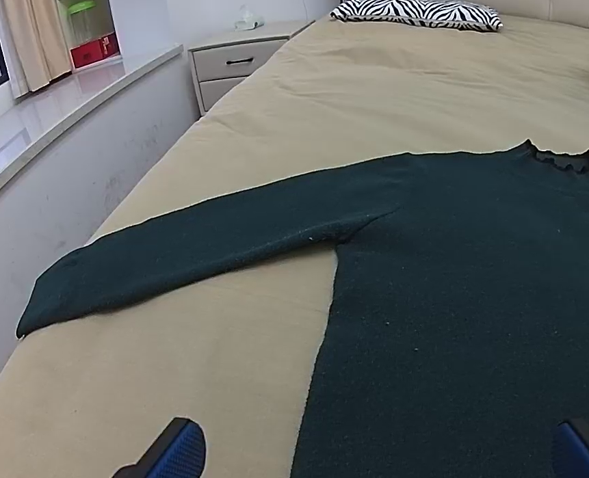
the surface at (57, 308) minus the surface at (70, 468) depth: 12.5 centimetres
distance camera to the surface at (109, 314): 34.8 centimetres
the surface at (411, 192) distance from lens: 41.1 centimetres
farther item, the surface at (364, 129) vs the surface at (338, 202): the surface at (364, 129)
